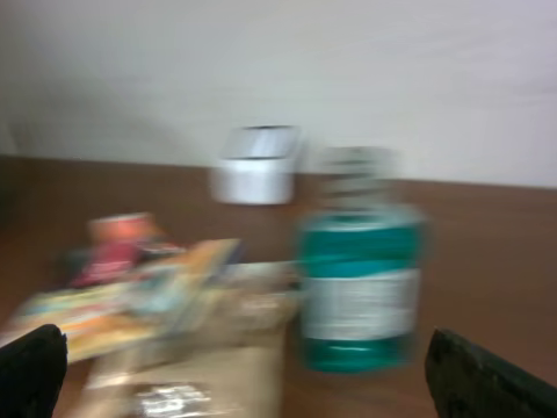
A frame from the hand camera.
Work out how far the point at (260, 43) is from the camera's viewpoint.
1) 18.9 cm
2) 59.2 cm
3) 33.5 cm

2)

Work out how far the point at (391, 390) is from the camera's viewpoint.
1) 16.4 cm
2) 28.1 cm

2)

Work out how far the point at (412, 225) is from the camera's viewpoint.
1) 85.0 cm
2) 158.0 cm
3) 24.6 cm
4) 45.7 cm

3)

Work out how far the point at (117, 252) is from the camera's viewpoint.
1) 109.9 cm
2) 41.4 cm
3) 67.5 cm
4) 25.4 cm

2)

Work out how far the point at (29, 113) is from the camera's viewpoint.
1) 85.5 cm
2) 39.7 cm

1)

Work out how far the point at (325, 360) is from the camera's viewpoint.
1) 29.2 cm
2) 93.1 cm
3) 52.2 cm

1)

